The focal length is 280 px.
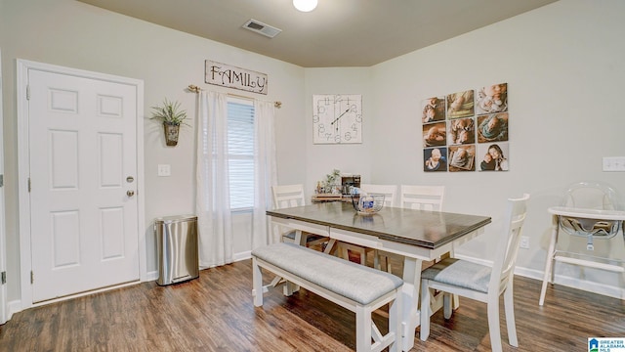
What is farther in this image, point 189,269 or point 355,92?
point 355,92

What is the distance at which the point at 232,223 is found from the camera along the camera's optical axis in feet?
11.8

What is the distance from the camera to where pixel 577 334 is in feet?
6.12

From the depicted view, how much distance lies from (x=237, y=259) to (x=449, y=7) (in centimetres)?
362

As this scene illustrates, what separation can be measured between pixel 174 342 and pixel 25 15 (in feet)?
9.51

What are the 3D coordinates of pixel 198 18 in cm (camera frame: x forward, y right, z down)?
(287, -116, -161)

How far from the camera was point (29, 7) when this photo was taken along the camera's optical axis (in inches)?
92.9

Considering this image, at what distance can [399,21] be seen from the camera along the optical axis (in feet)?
9.68

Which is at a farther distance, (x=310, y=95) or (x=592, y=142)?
(x=310, y=95)

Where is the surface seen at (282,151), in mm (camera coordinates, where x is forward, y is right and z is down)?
(4055, -430, -359)

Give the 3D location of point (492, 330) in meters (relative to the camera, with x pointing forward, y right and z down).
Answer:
(1.60, 1.03, 0.88)

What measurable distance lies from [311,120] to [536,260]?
3205 millimetres

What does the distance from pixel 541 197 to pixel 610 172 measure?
1.73 ft

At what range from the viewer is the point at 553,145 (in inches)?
107

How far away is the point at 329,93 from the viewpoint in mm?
4285

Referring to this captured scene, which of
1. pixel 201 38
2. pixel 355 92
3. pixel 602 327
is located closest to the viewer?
pixel 602 327

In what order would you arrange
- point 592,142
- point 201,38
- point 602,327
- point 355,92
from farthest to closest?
point 355,92 > point 201,38 > point 592,142 > point 602,327

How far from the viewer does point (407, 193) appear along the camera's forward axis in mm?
2787

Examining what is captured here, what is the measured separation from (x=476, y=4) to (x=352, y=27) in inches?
47.0

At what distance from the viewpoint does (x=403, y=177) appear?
3914 mm

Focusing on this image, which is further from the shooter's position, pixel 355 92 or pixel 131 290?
pixel 355 92

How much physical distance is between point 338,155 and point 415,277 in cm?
277

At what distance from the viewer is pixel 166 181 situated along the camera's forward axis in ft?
10.1
